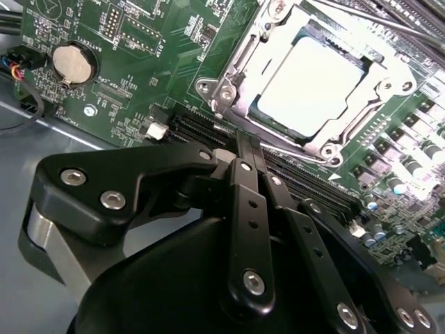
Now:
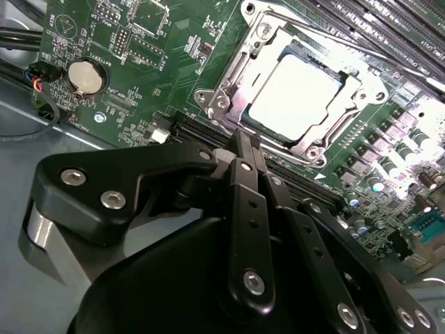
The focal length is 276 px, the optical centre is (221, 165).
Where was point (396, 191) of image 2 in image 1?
[419, 192]
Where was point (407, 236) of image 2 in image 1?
[428, 241]
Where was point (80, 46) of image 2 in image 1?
[66, 29]
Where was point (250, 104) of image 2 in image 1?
[259, 95]
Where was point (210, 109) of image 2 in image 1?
[213, 101]
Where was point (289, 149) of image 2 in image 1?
[302, 146]
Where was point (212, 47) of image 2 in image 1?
[216, 29]
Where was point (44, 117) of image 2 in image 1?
[27, 109]
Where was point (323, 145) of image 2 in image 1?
[340, 142]
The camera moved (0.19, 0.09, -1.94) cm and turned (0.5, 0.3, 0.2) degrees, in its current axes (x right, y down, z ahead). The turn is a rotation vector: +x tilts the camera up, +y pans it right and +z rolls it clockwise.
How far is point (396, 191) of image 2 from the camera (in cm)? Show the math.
Match in image 1: (419, 192)
Lens distortion: small
Corrected for the turn = (419, 192) rotated by (-0.5, -0.3, -0.2) degrees = (417, 194)
Disparity in x = 417 - 396 = 21 px
Pixels from centre = 417 - 221 = 196 px
Depth = (focal length × move right - pixels from centre × move ahead) / disparity = (276 × 0.19 - 196 × (-1.94)) / 21 = (52.44 - (-380.24)) / 21 = 432.68 / 21 = 20.6 cm
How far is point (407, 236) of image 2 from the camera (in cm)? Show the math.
Match in image 1: (428, 241)
Lens distortion: small
Corrected for the turn = (428, 241) rotated by (-0.5, -0.3, -0.2) degrees = (427, 243)
Disparity in x = 427 - 407 = 20 px
Pixels from centre = 427 - 221 = 206 px
Depth = (focal length × move right - pixels from centre × move ahead) / disparity = (276 × 0.19 - 206 × (-1.94)) / 20 = (52.44 - (-399.64)) / 20 = 452.08 / 20 = 22.6 cm
